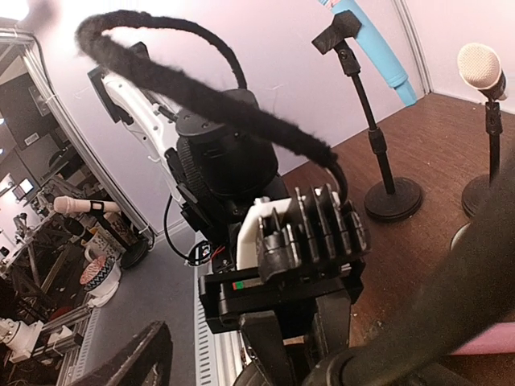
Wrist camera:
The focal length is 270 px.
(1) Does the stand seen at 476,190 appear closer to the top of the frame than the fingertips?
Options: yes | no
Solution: yes
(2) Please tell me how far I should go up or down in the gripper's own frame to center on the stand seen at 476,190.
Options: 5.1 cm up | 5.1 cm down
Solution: 5.1 cm down
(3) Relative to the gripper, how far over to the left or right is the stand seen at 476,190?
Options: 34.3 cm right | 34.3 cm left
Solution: 34.3 cm right
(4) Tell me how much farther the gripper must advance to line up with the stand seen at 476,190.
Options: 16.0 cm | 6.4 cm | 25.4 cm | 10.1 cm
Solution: 25.4 cm
